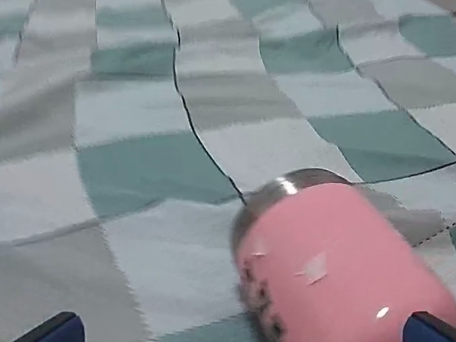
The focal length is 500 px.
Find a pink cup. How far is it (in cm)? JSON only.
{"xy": [331, 282], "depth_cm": 20.8}
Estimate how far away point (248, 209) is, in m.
0.256
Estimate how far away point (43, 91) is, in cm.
44.6
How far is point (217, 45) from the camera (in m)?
0.552
